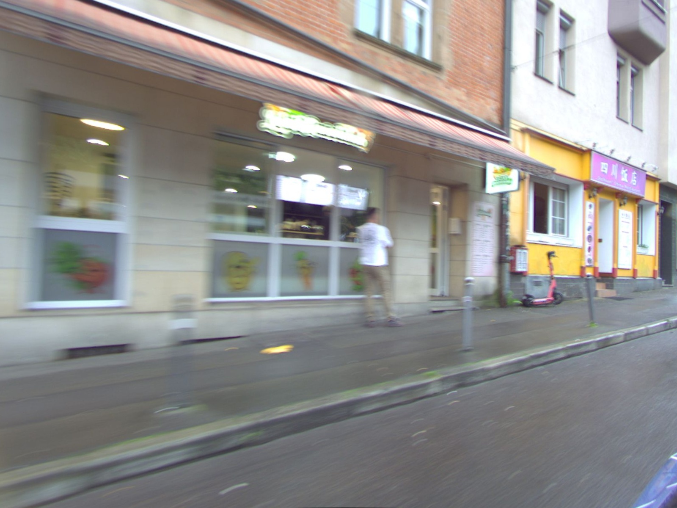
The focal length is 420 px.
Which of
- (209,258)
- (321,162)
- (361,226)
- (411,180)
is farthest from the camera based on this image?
(321,162)

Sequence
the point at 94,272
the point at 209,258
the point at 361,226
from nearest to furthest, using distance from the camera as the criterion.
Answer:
1. the point at 94,272
2. the point at 209,258
3. the point at 361,226

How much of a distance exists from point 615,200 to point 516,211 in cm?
513

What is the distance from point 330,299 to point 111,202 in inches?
132

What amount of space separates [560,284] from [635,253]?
4.48m

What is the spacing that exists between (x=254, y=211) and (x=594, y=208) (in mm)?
9464

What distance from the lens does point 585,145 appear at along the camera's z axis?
11.1 metres

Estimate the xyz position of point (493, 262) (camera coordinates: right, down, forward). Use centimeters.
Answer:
(332, 18, 894)

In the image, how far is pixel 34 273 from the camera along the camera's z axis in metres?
4.71

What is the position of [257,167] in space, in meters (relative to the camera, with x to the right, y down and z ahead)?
(-1.52, -1.56, 7.94)

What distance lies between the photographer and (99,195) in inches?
199

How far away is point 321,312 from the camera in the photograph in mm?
6443

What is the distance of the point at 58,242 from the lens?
4.85 meters

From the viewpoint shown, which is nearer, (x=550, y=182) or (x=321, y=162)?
(x=321, y=162)

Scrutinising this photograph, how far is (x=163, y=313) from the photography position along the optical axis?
205 inches

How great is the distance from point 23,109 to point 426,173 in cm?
595

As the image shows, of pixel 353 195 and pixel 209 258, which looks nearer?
pixel 209 258

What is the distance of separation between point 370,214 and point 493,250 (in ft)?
11.9

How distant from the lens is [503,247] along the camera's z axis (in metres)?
8.99

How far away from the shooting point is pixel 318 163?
27.9 ft

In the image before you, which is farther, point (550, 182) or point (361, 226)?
point (550, 182)

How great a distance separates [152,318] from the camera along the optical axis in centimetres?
510

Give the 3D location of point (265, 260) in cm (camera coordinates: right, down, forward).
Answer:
(-109, 9, 629)
